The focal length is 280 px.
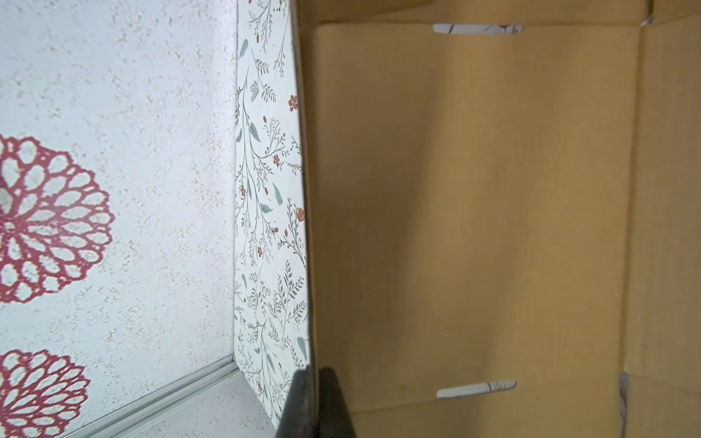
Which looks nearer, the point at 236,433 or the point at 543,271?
the point at 543,271

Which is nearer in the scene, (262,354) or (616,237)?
(616,237)

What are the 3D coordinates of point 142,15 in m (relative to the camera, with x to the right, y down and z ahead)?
(-0.249, -0.228, 0.314)

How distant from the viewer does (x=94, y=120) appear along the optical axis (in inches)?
12.26

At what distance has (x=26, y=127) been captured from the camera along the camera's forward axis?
27.0cm

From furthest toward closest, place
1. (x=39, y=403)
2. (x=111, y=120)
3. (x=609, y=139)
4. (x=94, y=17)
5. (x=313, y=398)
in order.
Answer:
1. (x=39, y=403)
2. (x=111, y=120)
3. (x=94, y=17)
4. (x=609, y=139)
5. (x=313, y=398)

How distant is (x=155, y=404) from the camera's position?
500 millimetres

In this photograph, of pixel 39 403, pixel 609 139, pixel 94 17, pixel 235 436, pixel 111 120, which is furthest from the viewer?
pixel 235 436

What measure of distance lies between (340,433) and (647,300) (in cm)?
16.4

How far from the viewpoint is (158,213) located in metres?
0.40

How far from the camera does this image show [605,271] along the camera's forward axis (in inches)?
5.95

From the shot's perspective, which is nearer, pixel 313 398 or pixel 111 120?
pixel 313 398

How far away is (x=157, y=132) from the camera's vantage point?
1.193 feet

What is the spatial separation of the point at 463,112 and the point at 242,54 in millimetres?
330

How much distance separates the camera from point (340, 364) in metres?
0.14

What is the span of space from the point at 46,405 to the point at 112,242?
10.46 inches

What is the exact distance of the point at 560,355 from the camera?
0.525 feet

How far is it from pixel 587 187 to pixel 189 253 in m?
0.50

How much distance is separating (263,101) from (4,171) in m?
0.29

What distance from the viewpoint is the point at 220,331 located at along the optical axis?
566mm

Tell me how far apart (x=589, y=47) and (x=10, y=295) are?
575mm

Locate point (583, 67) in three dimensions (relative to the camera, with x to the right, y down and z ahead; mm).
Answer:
(102, -63, 138)

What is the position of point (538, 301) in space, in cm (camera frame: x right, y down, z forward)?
(9.4, 3.9, 15.4)
